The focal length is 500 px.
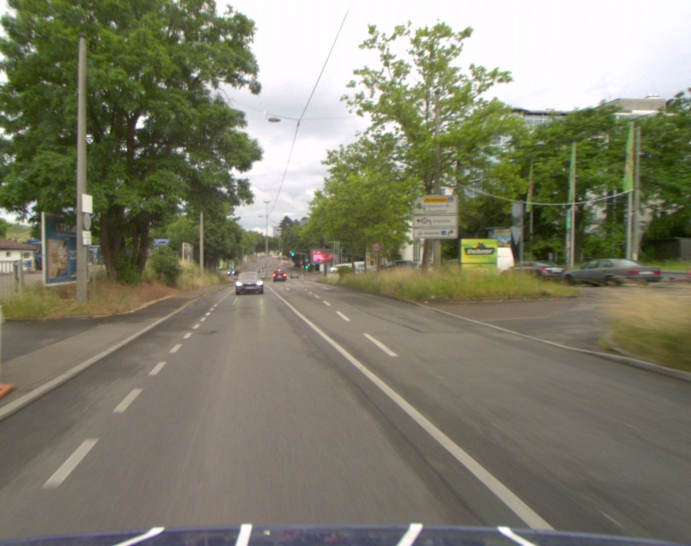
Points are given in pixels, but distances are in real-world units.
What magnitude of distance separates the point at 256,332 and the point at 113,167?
10.6m

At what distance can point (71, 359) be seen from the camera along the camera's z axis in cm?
862

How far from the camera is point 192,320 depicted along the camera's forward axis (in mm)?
15959

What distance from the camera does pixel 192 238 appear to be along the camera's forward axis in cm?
6077

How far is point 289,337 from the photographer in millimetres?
11780

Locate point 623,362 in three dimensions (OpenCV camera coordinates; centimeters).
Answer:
(428, 143, 913)

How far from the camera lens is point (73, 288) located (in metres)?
16.4

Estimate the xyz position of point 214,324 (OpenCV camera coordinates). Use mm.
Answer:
(-4052, 1558, 14624)

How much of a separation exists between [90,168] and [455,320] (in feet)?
44.3

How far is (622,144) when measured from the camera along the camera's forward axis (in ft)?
139

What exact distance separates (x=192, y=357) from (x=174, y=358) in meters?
0.34

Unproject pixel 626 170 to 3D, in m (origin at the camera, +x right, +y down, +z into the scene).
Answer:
(19.08, -7.20, 40.20)

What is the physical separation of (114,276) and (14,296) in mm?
6472

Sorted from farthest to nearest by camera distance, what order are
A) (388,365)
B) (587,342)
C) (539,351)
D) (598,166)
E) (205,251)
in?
(205,251) > (598,166) > (587,342) > (539,351) > (388,365)

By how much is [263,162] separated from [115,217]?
7.39 m

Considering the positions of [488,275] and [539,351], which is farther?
[488,275]

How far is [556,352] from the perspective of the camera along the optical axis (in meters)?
10.6

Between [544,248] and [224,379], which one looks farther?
[544,248]

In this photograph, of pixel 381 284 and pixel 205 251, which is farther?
pixel 205 251

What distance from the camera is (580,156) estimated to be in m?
42.1

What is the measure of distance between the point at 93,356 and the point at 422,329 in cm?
828

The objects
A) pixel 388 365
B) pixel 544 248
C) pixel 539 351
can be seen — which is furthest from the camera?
pixel 544 248

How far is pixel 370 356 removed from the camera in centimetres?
946
